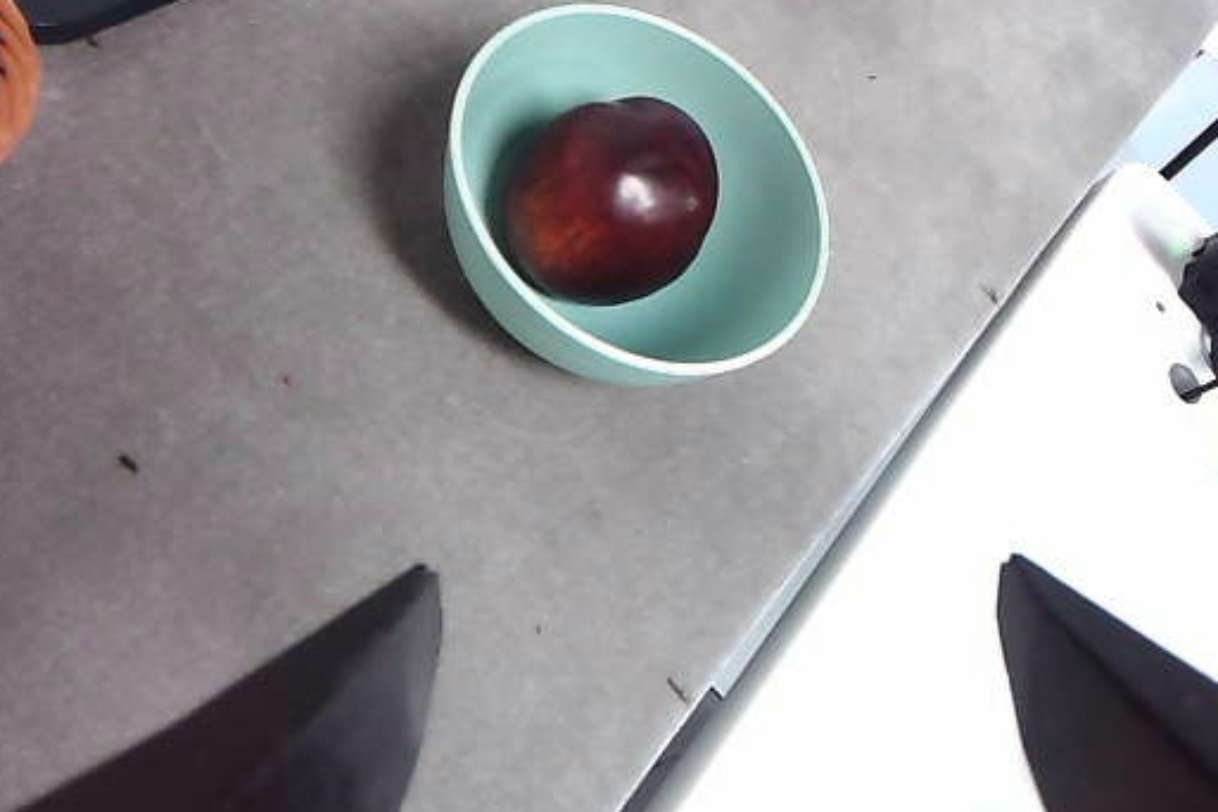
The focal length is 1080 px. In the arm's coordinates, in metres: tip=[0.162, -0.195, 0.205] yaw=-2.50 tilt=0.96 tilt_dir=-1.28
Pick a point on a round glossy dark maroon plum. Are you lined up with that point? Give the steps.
Round glossy dark maroon plum: at (613, 188)
Going straight down, the gripper lands at: (397, 787)
Offset right in the image: about 0.025 m
Offset up in the image: about 0.150 m
Image right, in the arm's axes = (cos(yaw), sin(yaw)) = (cos(-2.50), sin(-2.50)) = (-0.801, -0.598)
Image up, in the arm's axes = (-sin(yaw), cos(yaw)) = (0.598, -0.801)
Move = offset right * image right + offset up * image up = 0.025 * (-0.801, -0.598) + 0.150 * (0.598, -0.801) = (0.070, -0.135) m
Target = tip + move = (0.162, -0.195) + (0.070, -0.135) = (0.232, -0.330) m
Length of the move = sqrt(0.070^2 + (-0.135)^2) = 0.152 m
Lined up (within 0.02 m)? 0.152 >= 0.02, so no
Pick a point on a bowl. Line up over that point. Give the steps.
Bowl: at (744, 295)
Going straight down, the gripper lands at: (397, 787)
Offset right in the image: about 0.080 m
Offset up in the image: about 0.146 m
Image right, in the arm's axes = (cos(yaw), sin(yaw)) = (cos(-2.50), sin(-2.50)) = (-0.801, -0.598)
Image up, in the arm's axes = (-sin(yaw), cos(yaw)) = (0.598, -0.801)
Move = offset right * image right + offset up * image up = 0.080 * (-0.801, -0.598) + 0.146 * (0.598, -0.801) = (0.023, -0.165) m
Target = tip + move = (0.162, -0.195) + (0.023, -0.165) = (0.185, -0.360) m
Length of the move = sqrt(0.023^2 + (-0.165)^2) = 0.167 m
Lined up before the move (within 0.02 m)? 0.167 >= 0.02, so no
